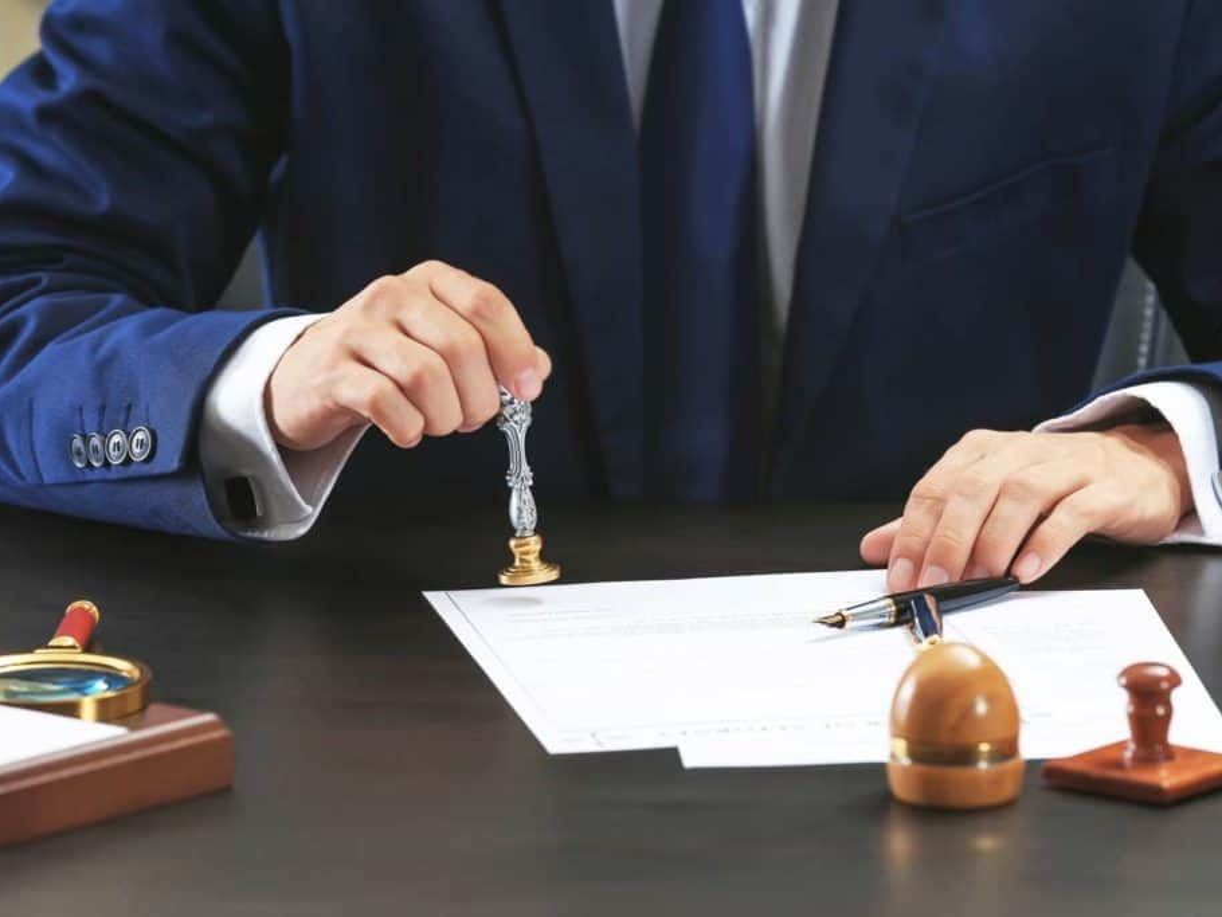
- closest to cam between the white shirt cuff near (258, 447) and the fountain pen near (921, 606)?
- the fountain pen
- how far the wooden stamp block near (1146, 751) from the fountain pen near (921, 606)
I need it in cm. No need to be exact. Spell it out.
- twenty-three centimetres
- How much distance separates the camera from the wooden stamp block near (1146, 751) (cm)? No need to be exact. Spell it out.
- one hundred twenty-four centimetres
